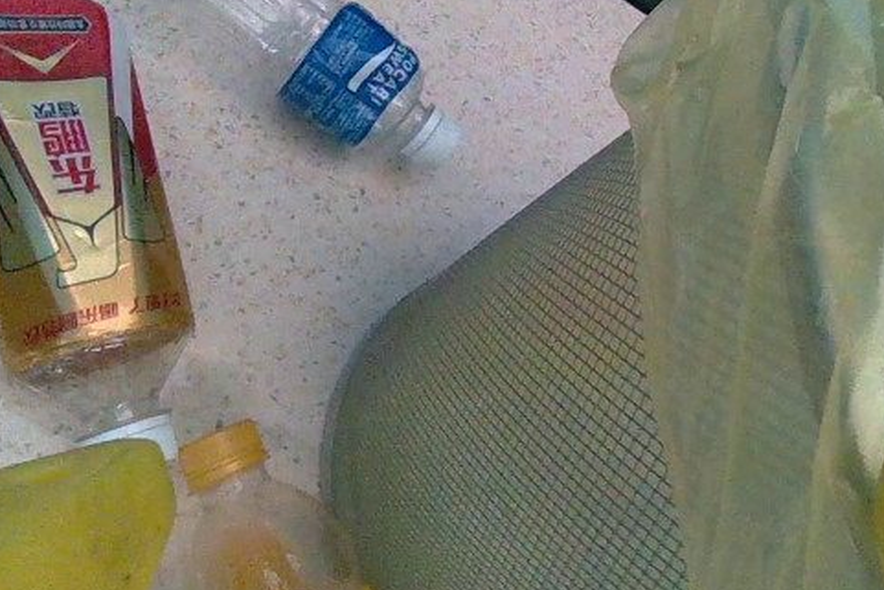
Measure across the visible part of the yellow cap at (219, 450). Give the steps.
Real size ≈ 1.7 cm
Edges: (211, 433), (230, 474)
Apparent size = √((230 − 211)² + (474 − 433)²) = 45 px
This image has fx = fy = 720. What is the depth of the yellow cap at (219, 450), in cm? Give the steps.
Distance = focal length × real size ÷ apparent size = 720 × 1.7 ÷ 45 = 27.2 cm
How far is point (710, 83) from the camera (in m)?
0.138
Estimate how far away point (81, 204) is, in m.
0.252
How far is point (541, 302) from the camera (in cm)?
21.0
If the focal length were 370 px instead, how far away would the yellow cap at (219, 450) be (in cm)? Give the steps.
Distance = focal length × real size ÷ apparent size = 370 × 1.7 ÷ 45 = 14.0 cm
